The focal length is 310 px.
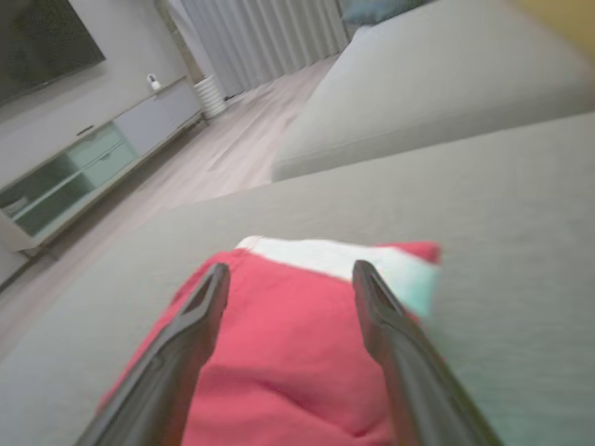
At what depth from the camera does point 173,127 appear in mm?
2754

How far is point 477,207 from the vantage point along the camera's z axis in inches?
9.17

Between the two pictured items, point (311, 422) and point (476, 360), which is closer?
point (311, 422)

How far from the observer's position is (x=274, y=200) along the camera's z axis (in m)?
0.394

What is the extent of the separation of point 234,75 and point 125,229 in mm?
2918

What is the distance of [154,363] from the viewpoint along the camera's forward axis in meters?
0.067

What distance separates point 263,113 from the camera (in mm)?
2579

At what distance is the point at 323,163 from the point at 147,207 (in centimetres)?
164.5

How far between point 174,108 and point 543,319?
311.1 cm

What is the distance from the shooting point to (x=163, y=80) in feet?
10.364

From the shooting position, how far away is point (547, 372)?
0.438ft

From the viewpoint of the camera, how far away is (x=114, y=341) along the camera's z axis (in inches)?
11.39

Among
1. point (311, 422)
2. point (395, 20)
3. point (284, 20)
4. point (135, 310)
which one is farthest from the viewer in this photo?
point (284, 20)

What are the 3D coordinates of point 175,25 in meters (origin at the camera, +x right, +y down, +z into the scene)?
(-1.222, -1.972, 3.114)

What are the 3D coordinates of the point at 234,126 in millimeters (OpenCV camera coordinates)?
(-540, -819, 2661)

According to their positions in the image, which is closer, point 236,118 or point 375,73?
point 375,73

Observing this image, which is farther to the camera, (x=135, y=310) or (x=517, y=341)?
(x=135, y=310)

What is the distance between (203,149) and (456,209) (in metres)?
2.454

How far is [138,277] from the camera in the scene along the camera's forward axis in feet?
1.227

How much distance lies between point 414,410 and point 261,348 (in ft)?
0.311

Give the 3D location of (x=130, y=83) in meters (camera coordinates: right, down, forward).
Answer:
(-1.531, -1.275, 2.819)

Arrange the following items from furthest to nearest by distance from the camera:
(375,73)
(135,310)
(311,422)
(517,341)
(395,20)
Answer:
(395,20), (375,73), (135,310), (517,341), (311,422)

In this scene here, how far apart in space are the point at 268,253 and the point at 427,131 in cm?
40.3
